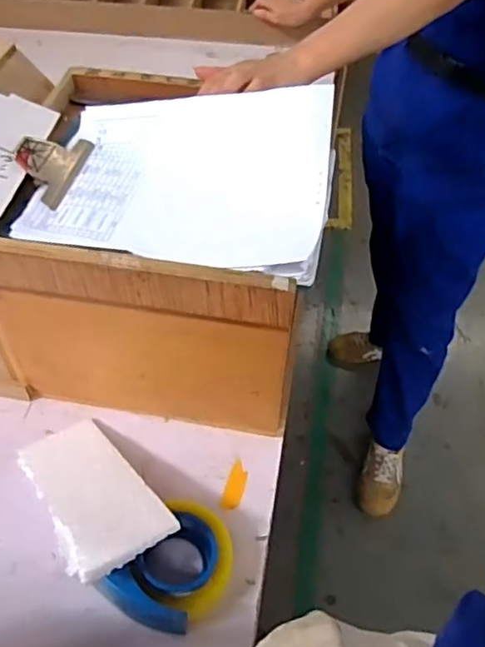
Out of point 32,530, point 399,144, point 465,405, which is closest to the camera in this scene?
point 32,530

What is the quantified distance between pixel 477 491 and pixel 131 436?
1181mm

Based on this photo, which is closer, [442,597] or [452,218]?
[452,218]

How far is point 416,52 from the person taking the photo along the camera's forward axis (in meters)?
1.003

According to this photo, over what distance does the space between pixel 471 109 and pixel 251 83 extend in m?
0.493

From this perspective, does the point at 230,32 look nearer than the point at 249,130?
No

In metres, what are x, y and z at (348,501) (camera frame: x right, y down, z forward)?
(0.269, 0.454, 1.552)

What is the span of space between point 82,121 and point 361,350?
125.7 centimetres

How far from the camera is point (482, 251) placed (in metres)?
1.181

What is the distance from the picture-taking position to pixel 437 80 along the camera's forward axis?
0.992 m

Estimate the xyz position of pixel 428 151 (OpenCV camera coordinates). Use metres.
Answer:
(0.330, -0.306, 1.068)

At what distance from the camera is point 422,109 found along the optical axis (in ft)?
3.410

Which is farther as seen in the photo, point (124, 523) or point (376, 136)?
point (376, 136)

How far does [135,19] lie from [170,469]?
1.118 meters

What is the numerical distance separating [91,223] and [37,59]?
96.8cm

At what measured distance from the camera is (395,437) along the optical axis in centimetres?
148.1

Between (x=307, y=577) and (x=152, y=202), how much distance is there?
3.546 ft

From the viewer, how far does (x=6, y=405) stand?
0.767 m

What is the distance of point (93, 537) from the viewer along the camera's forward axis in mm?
567

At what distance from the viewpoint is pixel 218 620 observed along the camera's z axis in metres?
0.611

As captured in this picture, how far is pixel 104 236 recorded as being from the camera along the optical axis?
584mm

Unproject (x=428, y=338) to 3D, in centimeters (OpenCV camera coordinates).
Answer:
(40.5, 3.2, 132.3)

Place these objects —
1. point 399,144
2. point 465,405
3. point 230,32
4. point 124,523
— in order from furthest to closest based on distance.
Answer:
point 465,405
point 230,32
point 399,144
point 124,523
